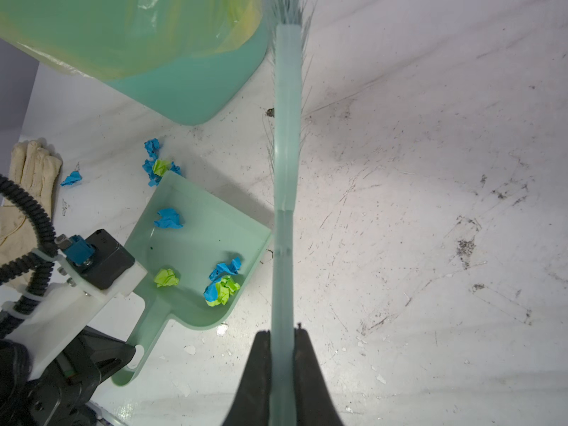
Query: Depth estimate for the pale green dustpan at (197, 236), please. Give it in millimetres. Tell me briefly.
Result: Around 304 mm.
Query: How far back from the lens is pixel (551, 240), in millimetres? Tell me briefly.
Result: 229 mm or so.
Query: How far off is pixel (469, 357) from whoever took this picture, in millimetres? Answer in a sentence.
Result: That's 238 mm.
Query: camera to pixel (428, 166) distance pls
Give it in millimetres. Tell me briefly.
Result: 261 mm.
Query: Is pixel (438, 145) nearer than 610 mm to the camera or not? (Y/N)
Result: Y
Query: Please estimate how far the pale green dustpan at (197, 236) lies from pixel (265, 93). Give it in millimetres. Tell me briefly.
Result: Best guess: 199 mm.
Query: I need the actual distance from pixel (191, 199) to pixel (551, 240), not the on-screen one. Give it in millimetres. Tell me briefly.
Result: Around 380 mm, point to point.
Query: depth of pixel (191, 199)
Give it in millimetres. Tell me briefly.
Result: Roughly 307 mm.
